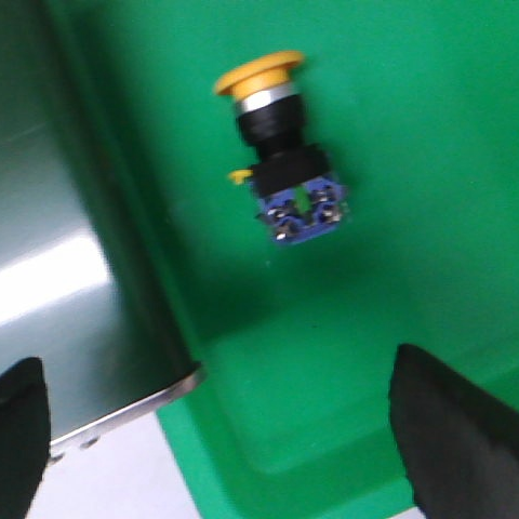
### How far sideways must you move the gripper to be aligned with the smooth green tray seen at (436, 100)? A rough figure will do.
0.10 meters right

### In the direction the gripper is pointing, how far off is the smooth green tray seen at (436, 100)? A rough figure will do.
about 0.16 meters

### Operator here: in the gripper camera, should I jog up or down to aim at the smooth green tray seen at (436, 100)?
up

